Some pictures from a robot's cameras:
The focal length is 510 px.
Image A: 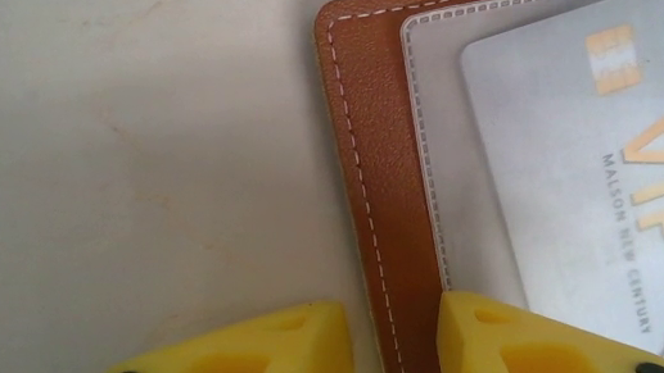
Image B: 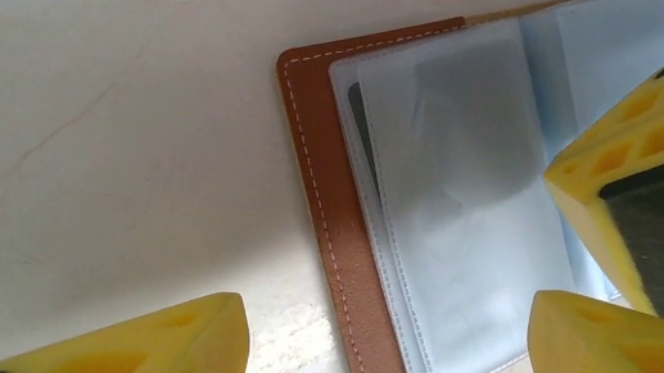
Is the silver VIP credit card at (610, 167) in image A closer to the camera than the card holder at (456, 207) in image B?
Yes.
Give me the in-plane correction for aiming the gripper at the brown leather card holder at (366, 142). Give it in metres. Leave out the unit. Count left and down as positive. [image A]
0.004, -0.033
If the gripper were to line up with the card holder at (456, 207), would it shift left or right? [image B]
right
